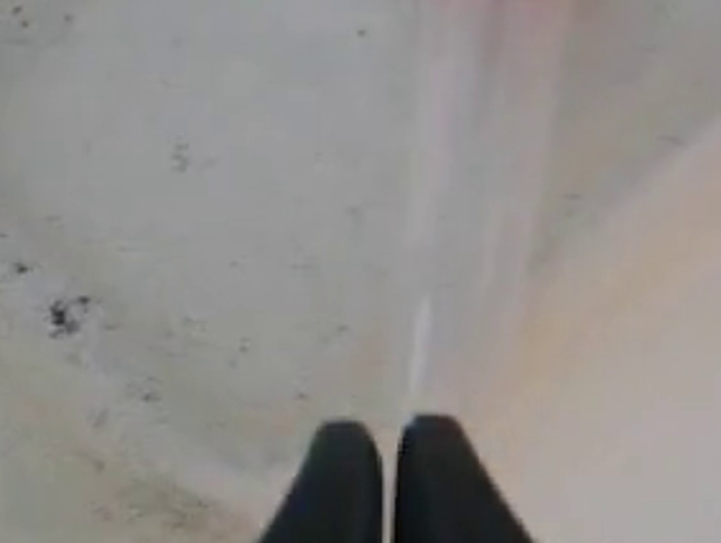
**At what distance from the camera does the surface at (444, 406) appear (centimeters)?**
28.0 centimeters

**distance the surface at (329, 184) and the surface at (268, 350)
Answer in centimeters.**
4.1 centimeters

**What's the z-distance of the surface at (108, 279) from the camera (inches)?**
11.4 inches

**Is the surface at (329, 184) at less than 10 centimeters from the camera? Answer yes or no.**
no

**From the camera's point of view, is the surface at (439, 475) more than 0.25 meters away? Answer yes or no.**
no

